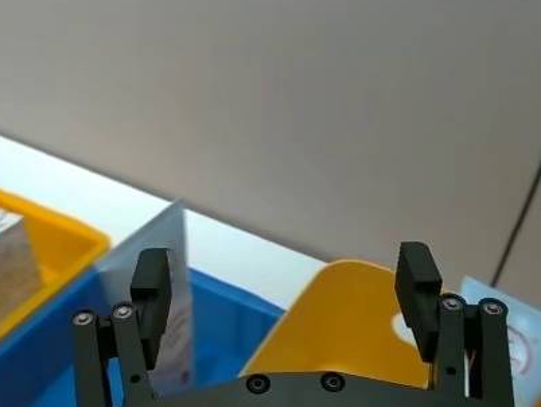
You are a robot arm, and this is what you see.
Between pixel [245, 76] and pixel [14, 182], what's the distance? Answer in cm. 35.5 centimetres
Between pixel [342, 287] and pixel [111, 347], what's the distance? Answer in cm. 26.9 centimetres
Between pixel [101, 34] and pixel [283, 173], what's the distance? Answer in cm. 23.2 centimetres
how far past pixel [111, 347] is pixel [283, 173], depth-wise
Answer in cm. 37.1 centimetres
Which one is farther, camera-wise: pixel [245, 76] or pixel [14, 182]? Pixel [14, 182]
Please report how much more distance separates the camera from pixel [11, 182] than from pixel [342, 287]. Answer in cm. 25.1 centimetres
